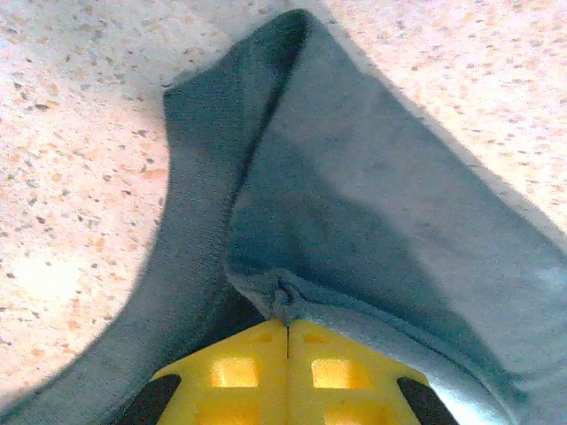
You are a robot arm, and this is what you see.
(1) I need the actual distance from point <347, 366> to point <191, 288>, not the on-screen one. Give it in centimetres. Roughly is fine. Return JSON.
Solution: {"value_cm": 9}
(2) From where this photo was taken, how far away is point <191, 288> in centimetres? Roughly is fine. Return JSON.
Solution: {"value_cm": 14}
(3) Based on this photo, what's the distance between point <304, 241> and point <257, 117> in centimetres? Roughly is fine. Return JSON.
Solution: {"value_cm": 5}
